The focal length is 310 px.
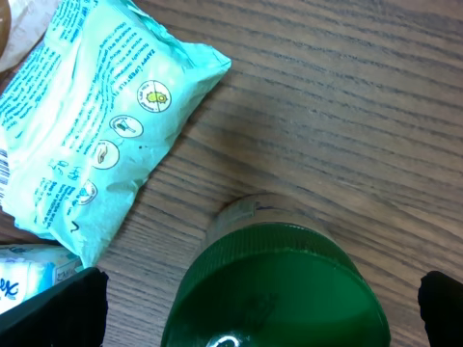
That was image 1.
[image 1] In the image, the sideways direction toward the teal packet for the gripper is left.
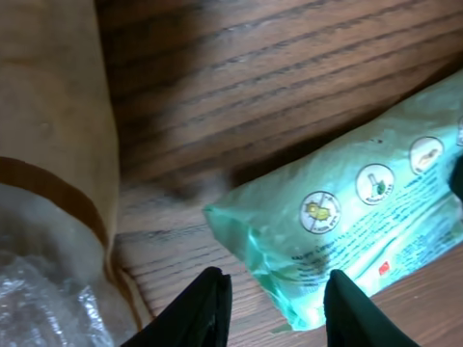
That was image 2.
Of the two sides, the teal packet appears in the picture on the right.
